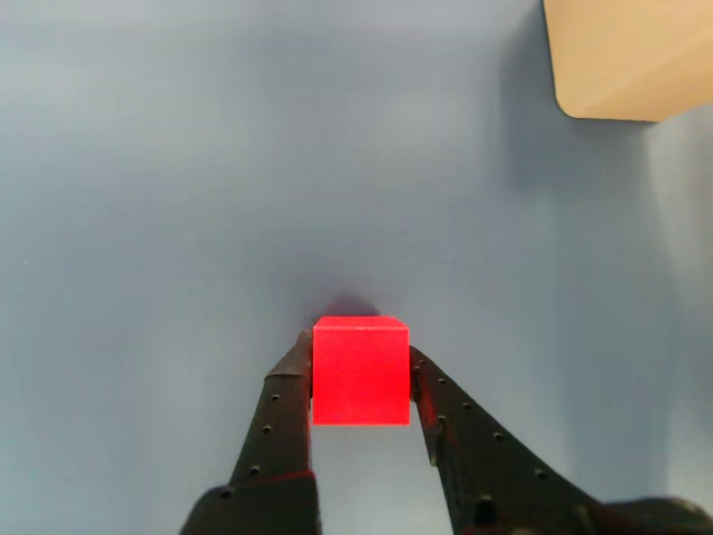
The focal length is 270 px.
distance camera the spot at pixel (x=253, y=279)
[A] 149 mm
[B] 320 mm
[A] 149 mm
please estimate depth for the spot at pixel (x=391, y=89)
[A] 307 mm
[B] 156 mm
[B] 156 mm
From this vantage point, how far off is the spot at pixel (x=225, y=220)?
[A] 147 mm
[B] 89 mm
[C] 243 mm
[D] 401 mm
[A] 147 mm
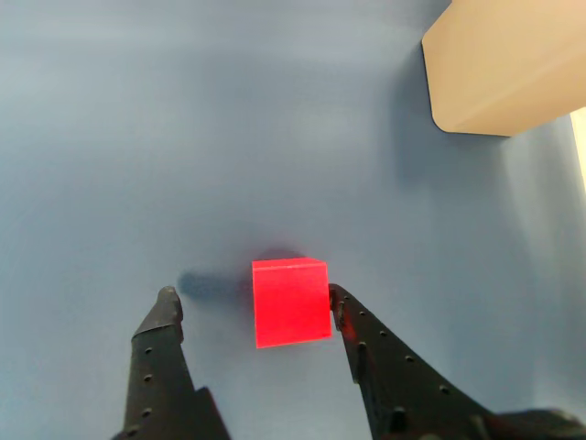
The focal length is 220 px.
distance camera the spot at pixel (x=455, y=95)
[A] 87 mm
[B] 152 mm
[B] 152 mm
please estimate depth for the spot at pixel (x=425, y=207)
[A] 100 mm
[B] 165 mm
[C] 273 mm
[B] 165 mm
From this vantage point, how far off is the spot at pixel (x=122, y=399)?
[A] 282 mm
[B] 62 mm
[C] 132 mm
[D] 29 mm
[C] 132 mm
